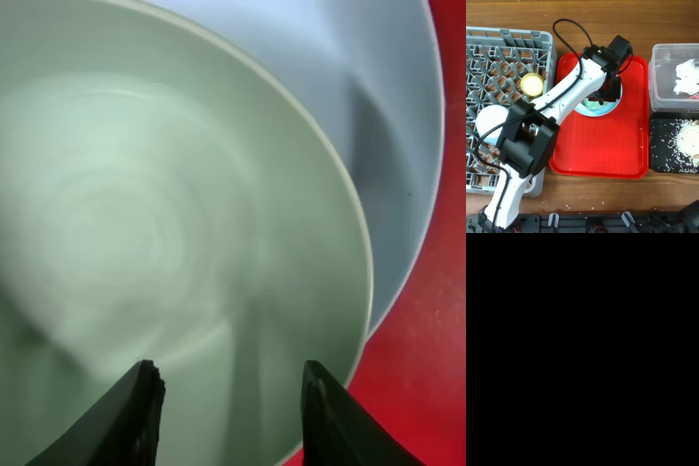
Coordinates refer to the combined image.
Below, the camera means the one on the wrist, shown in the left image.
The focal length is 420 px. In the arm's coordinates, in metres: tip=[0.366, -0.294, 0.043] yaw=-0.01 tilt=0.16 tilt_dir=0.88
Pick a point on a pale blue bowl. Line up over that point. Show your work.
Pale blue bowl: pixel (76, 233)
Going straight down, the gripper lands at: (216, 296)
Offset right in the picture ≈ -0.043 m
Offset up in the picture ≈ 0.021 m
Picture right, in the arm's axes = (cos(yaw), sin(yaw)) = (cos(-0.01), sin(-0.01)) = (1.000, -0.010)
Picture up, in the arm's axes = (-sin(yaw), cos(yaw)) = (0.010, 1.000)
Move = offset right × picture right + offset up × picture up = -0.043 × (1.000, -0.010) + 0.021 × (0.010, 1.000) = (-0.043, 0.021) m
Target = tip + move = (0.366, -0.294) + (-0.043, 0.021) = (0.323, -0.273) m
Distance to move = √((-0.043)² + 0.021²) = 0.048 m
Lined up before moving (within 0.02 m)? 0.048 ≥ 0.02, so no
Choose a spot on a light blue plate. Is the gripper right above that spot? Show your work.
Light blue plate: pixel (387, 129)
Going straight down, the gripper lands at: (216, 296)
Offset right in the picture ≈ 0.048 m
Offset up in the picture ≈ 0.052 m
Picture right, in the arm's axes = (cos(yaw), sin(yaw)) = (cos(-0.01), sin(-0.01)) = (1.000, -0.010)
Picture up, in the arm's axes = (-sin(yaw), cos(yaw)) = (0.010, 1.000)
Move = offset right × picture right + offset up × picture up = 0.048 × (1.000, -0.010) + 0.052 × (0.010, 1.000) = (0.049, 0.052) m
Target = tip + move = (0.366, -0.294) + (0.049, 0.052) = (0.415, -0.242) m
Distance to move = √(0.049² + 0.052²) = 0.071 m
Lined up (within 0.02 m)? 0.071 ≥ 0.02, so no
